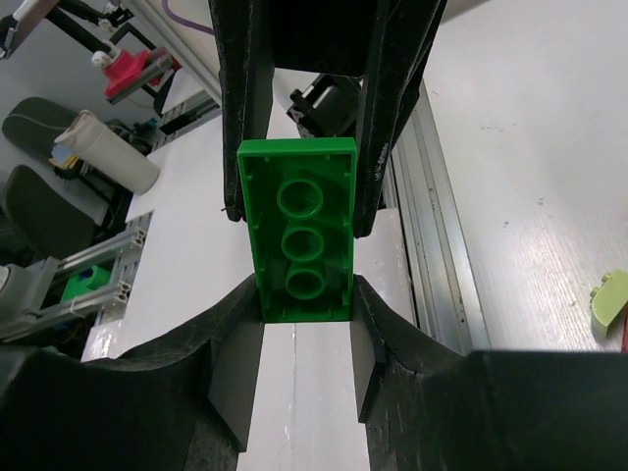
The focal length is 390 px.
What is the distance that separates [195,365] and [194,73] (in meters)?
0.767

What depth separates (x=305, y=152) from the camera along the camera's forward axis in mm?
100

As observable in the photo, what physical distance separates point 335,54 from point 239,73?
0.062m

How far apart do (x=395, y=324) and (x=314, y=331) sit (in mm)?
377

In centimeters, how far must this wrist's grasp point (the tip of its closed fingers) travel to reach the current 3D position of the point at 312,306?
1.5

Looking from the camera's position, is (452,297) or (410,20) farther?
(452,297)

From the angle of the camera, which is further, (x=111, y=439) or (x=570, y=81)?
(x=570, y=81)

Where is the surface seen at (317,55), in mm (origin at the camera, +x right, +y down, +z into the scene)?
(-2, -72, 156)

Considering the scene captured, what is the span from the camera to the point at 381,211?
0.488 m

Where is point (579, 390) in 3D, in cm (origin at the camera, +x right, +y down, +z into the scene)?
(2.1, 1.3, 3.2)

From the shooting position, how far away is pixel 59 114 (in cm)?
248.8

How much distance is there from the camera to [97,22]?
1165 mm

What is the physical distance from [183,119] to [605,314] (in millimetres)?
970

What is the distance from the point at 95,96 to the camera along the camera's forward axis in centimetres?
250.4

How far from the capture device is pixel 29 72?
2.349m

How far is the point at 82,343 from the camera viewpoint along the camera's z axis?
0.777m

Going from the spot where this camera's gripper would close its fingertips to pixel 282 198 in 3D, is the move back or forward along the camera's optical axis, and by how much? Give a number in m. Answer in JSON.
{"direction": "back", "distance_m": 0.039}

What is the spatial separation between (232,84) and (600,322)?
0.326m

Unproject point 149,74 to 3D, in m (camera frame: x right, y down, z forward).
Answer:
(-0.570, -0.523, 1.257)

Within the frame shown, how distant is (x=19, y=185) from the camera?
164.6 cm

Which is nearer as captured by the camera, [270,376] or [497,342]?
[497,342]

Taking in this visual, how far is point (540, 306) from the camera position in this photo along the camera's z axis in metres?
0.350

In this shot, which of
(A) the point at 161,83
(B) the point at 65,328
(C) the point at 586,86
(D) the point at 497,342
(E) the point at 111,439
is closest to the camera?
(E) the point at 111,439

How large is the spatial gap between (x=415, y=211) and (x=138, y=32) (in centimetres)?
171.5

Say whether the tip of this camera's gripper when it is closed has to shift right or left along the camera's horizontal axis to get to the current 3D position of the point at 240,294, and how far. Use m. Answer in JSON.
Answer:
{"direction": "left", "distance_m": 0.019}

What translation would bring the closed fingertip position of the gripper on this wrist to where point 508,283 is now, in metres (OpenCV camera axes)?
(0.188, 0.030, 0.226)

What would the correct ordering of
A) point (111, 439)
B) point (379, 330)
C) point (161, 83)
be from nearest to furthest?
point (111, 439) < point (379, 330) < point (161, 83)
